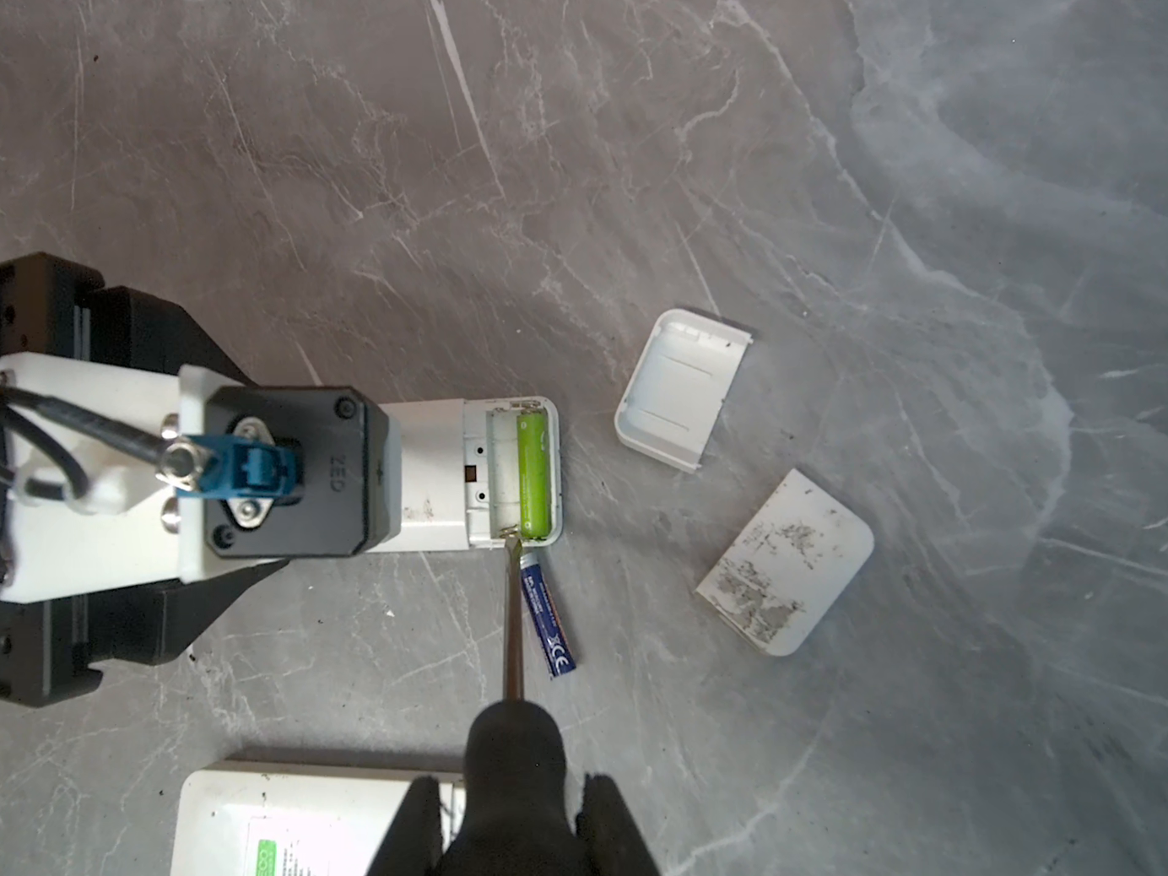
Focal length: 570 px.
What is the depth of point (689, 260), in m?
0.240
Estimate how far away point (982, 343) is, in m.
0.212
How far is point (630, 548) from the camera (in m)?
0.216
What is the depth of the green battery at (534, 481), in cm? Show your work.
Actual span: about 4.5 cm
Edge pixels: (532, 411), (536, 539)
Span in pixels = sqrt((536 - 532)^2 + (539 - 411)^2) = 128 px
Depth = focal length * actual span / span in pixels = 570 * 4.5 / 128 = 20.0 cm
